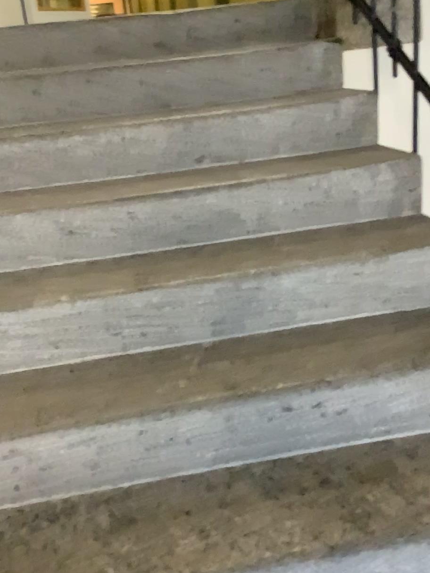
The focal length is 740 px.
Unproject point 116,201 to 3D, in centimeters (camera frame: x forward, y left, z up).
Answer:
(191, 25, 22)

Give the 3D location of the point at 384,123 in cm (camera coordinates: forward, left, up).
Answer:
(229, -52, 50)

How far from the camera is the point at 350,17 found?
96.0 inches

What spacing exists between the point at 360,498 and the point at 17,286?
92 centimetres

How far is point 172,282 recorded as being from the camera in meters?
1.67

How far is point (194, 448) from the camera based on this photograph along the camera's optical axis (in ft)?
4.68

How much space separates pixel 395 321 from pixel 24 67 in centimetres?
153

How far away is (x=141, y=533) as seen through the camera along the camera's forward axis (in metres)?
1.27

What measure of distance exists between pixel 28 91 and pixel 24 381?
1159 millimetres

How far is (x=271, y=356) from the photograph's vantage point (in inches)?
61.4

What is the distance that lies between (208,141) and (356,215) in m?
0.50

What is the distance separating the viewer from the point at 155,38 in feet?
8.56

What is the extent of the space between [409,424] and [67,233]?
943 millimetres

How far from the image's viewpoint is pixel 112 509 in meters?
1.34

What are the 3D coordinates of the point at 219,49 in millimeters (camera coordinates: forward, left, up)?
(2599, -14, 819)

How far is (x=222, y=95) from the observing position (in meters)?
2.43

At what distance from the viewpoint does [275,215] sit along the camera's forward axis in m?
1.94
